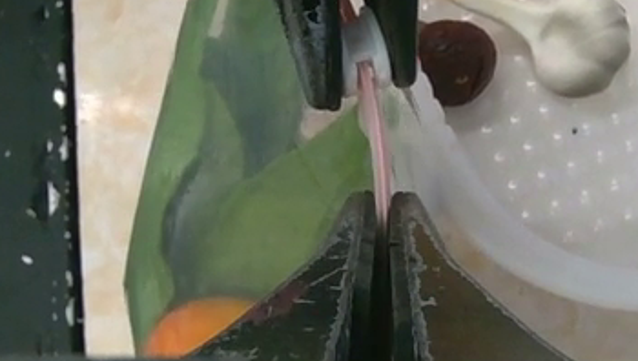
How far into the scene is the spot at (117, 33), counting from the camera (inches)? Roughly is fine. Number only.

19

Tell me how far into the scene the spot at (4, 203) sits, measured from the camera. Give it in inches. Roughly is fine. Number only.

18

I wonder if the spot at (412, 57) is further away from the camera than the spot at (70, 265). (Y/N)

N.

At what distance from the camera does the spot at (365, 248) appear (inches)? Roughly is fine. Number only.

5

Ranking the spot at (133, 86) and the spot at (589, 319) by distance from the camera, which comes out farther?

spot at (133, 86)

